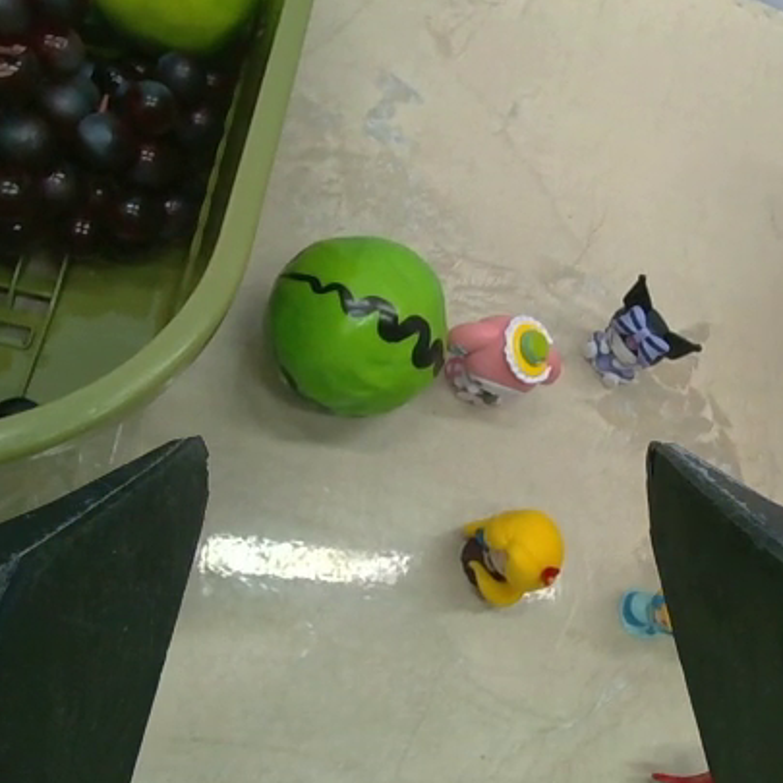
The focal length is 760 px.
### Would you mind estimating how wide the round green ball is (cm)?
7.5 cm

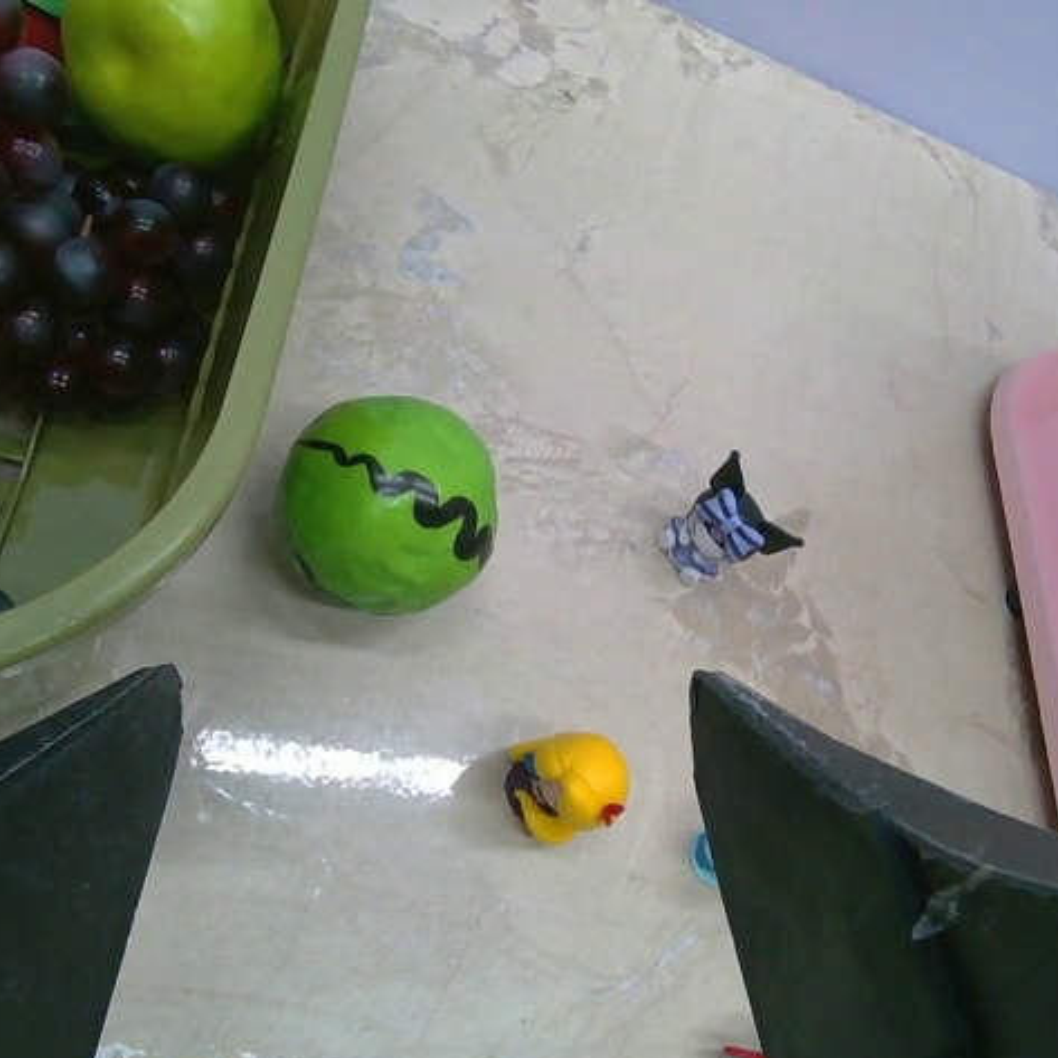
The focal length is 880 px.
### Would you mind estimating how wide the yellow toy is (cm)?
3.7 cm

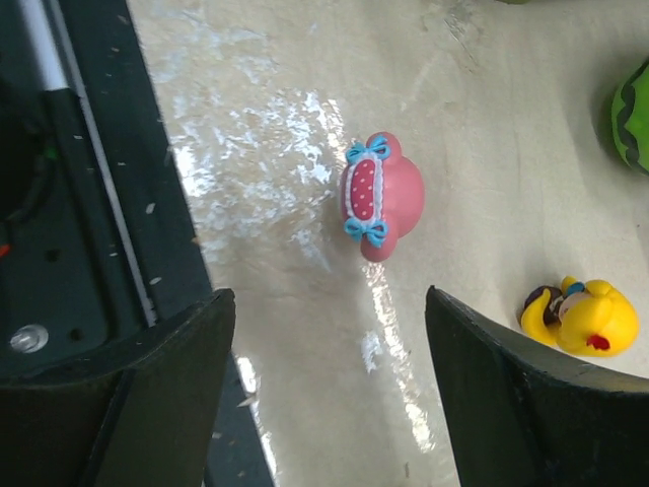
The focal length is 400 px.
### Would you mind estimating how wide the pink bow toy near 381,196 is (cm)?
4.0 cm

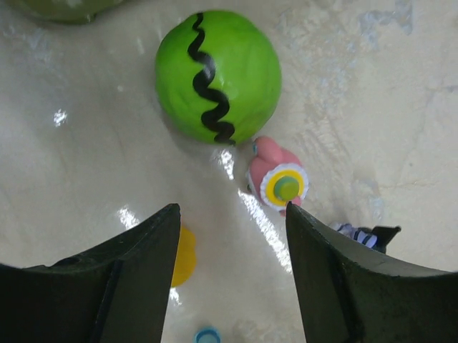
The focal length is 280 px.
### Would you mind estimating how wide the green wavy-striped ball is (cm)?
7.3 cm

